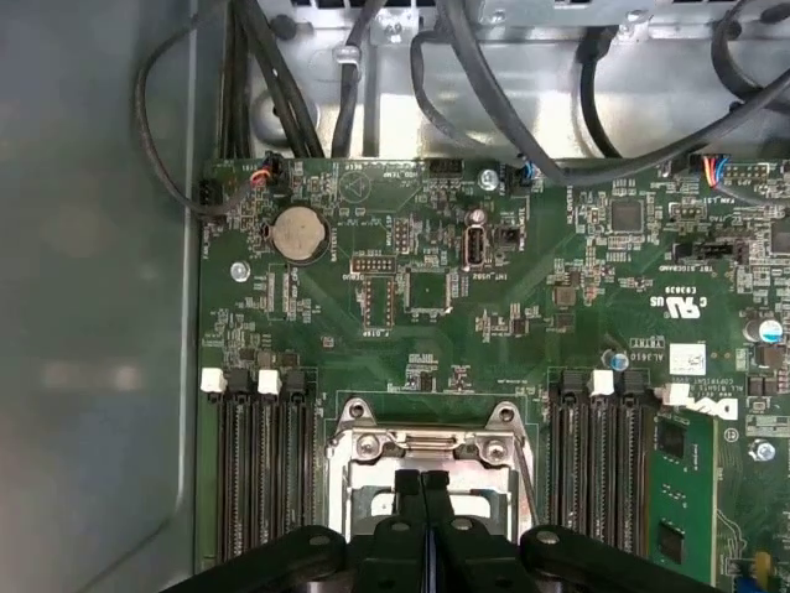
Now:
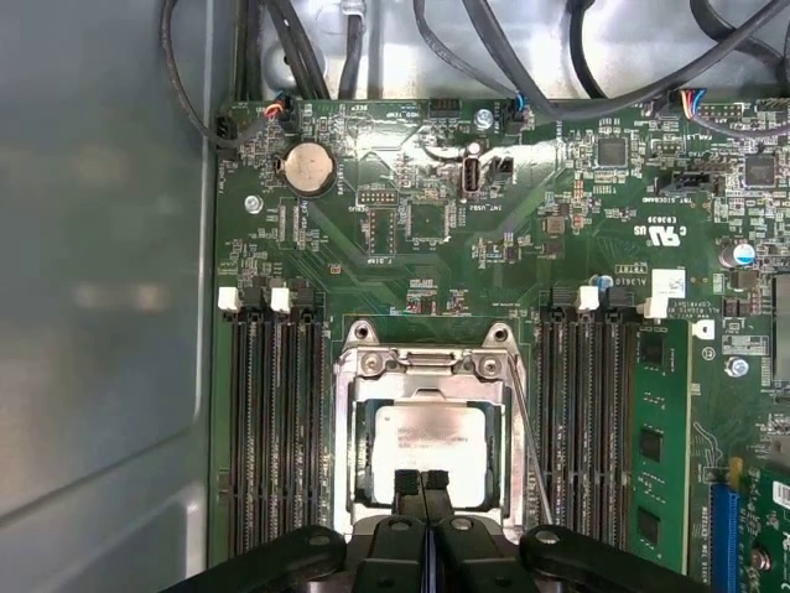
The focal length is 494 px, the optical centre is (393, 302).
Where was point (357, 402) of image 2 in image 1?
[352, 489]
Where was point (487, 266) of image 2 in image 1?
[491, 340]
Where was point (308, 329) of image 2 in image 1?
[300, 410]
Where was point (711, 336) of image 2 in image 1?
[734, 416]
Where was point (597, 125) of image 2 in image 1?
[610, 187]
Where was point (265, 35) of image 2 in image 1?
[253, 84]
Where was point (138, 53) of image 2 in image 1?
[106, 130]
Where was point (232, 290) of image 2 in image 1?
[216, 371]
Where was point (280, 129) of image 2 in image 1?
[268, 190]
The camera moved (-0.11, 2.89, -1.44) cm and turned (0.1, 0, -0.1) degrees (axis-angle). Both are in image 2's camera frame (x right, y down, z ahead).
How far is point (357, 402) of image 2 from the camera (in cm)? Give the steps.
Same point in image 1: (352, 489)
Lens distortion: small
Corrected for the turn = (352, 489) rotated by (-0.1, 0, 0.1) degrees = (352, 490)
Disparity in y = 490 - 402 = 88 px
Pixels from centre = 490 - 302 = 188 px
Depth = (focal length * move down - pixels from centre * move ahead) / disparity = (494 * 2.89 - 188 * (-1.44)) / 88 = (1427.66 - (-270.72)) / 88 = 1698.38 / 88 = 19.3 cm
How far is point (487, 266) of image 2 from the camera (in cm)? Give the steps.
Same point in image 1: (491, 340)
Lens distortion: small
Corrected for the turn = (491, 340) rotated by (-0.1, 0, 0.1) degrees = (491, 341)
Disparity in y = 341 - 266 = 75 px
Pixels from centre = 341 - 302 = 39 px
Depth = (focal length * move down - pixels from centre * move ahead) / disparity = (494 * 2.89 - 39 * (-1.44)) / 75 = (1427.66 - (-56.16)) / 75 = 1483.82 / 75 = 19.8 cm
